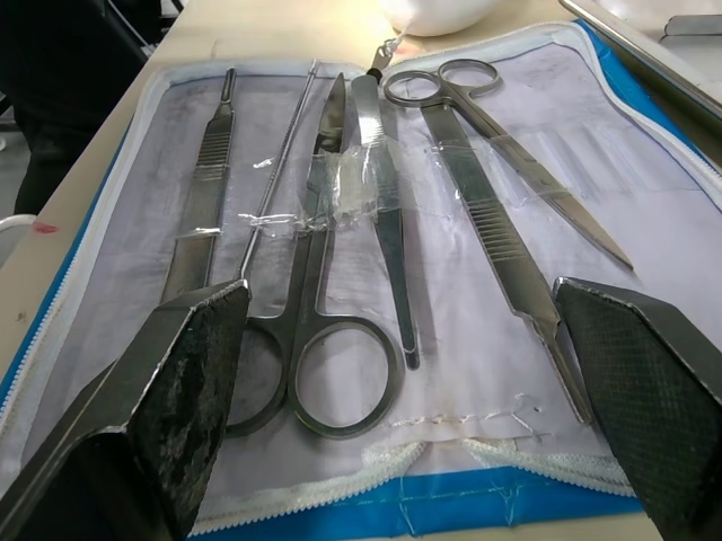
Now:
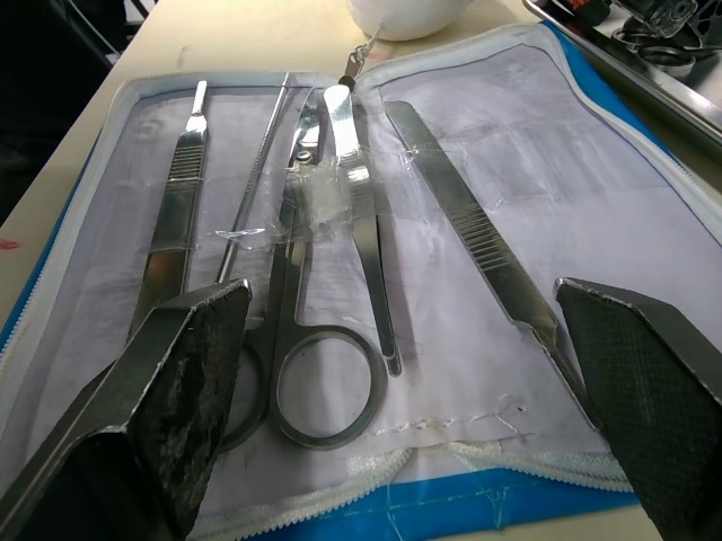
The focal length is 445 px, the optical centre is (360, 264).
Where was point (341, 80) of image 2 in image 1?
[368, 72]
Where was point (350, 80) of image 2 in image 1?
[377, 72]
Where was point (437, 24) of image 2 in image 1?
[468, 20]
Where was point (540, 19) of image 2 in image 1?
[576, 17]
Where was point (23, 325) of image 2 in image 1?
[57, 305]
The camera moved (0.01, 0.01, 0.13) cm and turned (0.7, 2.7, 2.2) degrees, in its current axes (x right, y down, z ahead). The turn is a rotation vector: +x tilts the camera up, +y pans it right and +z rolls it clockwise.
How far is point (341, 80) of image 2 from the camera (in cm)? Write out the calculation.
Same point in image 1: (368, 72)
Lens distortion: small
With the camera's turn undone = (368, 72) rotated by (-0.7, -2.7, -2.2) degrees = (340, 79)
Shift in x = 340 - 341 = -1 px, too small to triangulate
Depth ≈ 17.0 cm
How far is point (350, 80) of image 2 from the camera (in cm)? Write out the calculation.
Same point in image 1: (377, 72)
Lens distortion: small
With the camera's turn undone = (377, 72) rotated by (-0.7, -2.7, -2.2) degrees = (349, 78)
Shift in y = 78 - 80 = -2 px, too small to triangulate
Depth ≈ 17.0 cm
